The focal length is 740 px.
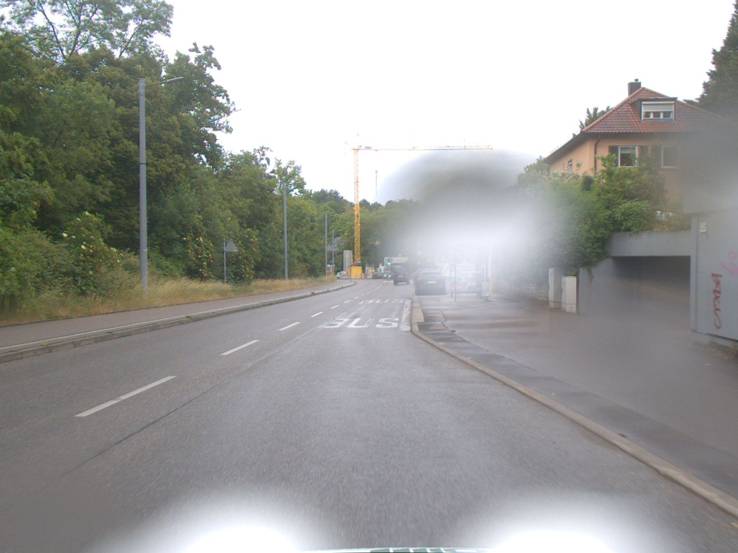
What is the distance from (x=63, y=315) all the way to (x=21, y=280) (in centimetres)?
206

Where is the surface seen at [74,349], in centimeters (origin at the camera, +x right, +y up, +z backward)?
(-564, -133, -1446)

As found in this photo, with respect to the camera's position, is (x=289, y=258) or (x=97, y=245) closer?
(x=97, y=245)

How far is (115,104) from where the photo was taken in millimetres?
32402

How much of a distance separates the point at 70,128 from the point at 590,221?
71.3 feet

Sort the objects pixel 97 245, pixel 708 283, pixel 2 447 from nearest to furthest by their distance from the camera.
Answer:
pixel 2 447, pixel 708 283, pixel 97 245

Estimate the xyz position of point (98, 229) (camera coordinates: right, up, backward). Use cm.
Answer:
(-1124, 185, -3131)

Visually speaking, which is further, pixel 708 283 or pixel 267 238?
pixel 267 238

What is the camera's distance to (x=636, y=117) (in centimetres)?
4278

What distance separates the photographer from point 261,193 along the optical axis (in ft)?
215

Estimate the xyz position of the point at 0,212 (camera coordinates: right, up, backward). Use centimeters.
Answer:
(-1014, 168, -2080)

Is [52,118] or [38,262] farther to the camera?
[52,118]

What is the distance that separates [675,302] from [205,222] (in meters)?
28.2

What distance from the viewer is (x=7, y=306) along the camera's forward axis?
733 inches

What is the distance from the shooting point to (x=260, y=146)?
78930mm

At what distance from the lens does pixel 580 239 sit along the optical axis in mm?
22928

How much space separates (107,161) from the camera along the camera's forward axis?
130 ft

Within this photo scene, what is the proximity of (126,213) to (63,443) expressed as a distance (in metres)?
33.2

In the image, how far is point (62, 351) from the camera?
1415 cm

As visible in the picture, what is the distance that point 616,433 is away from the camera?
6873 mm

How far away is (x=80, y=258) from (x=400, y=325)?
38.3ft

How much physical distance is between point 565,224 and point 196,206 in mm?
23342

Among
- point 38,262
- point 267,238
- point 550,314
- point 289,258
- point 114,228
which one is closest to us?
point 550,314
